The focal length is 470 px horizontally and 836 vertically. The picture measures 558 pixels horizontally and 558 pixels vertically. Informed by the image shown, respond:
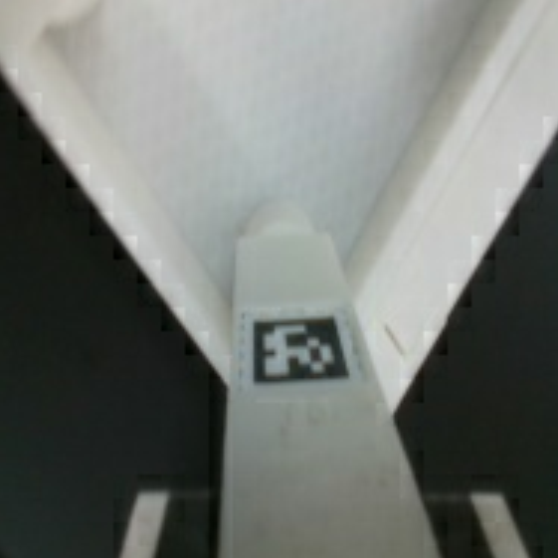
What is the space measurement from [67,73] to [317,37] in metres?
0.091

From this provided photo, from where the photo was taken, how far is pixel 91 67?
171mm

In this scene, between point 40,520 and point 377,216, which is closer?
point 377,216

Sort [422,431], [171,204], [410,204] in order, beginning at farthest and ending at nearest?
[422,431] > [171,204] > [410,204]

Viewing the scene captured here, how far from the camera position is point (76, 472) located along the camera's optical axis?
0.198m

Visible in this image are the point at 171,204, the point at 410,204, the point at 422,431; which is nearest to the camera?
the point at 410,204

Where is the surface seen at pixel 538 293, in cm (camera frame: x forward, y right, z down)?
(19.7, 10.9, 0.4)

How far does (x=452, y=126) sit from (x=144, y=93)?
109mm

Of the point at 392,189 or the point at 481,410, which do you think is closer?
the point at 392,189

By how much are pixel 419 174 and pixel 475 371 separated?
6.9 cm

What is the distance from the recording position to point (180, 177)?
0.180 m

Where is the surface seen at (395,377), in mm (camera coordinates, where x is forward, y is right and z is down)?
(168, 42, 20)

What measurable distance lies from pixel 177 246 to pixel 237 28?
5.0 cm

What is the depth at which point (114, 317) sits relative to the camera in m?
0.189

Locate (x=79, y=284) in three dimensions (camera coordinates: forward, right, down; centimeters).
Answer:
(18.6, -7.8, 0.1)

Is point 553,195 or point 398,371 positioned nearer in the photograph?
point 398,371

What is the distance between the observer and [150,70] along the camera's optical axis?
0.567 feet

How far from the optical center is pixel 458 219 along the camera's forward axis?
0.527 feet

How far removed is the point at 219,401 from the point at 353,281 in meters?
0.064

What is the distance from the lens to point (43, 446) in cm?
19.5

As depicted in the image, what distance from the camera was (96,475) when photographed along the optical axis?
199 millimetres

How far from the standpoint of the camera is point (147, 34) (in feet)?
0.561

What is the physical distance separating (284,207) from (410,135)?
0.167ft
